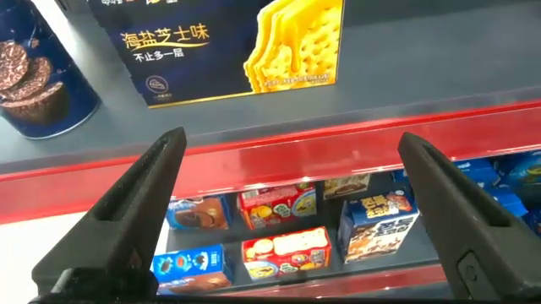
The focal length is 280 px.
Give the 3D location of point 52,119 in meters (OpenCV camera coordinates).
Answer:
(-0.163, -0.026, 0.206)

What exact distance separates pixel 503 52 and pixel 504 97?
0.067 meters

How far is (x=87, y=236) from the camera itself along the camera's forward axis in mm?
73

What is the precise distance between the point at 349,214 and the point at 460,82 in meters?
0.259

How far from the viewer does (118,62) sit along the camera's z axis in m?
0.279

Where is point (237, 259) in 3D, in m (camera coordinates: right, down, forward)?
(-0.063, 0.200, 0.525)

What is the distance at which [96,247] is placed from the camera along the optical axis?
0.070 meters

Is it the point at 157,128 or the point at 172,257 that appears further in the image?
the point at 172,257

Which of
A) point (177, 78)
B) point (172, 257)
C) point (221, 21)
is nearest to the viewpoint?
point (221, 21)

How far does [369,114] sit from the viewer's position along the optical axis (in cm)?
20.0

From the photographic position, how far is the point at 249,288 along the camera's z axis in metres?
0.498

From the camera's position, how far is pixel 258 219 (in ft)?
1.778

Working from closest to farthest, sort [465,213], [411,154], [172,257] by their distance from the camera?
[465,213], [411,154], [172,257]

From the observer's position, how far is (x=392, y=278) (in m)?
0.514

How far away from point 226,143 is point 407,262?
0.472 metres

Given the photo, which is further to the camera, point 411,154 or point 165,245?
point 165,245

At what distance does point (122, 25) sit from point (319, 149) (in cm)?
15.4

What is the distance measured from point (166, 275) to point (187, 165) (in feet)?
1.058

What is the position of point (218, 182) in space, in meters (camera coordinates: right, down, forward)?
(-0.039, 0.022, 0.212)

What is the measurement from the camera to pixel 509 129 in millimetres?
206

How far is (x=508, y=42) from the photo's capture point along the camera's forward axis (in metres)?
0.251

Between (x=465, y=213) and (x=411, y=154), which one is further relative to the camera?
(x=411, y=154)

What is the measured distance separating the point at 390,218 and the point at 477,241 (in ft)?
1.201
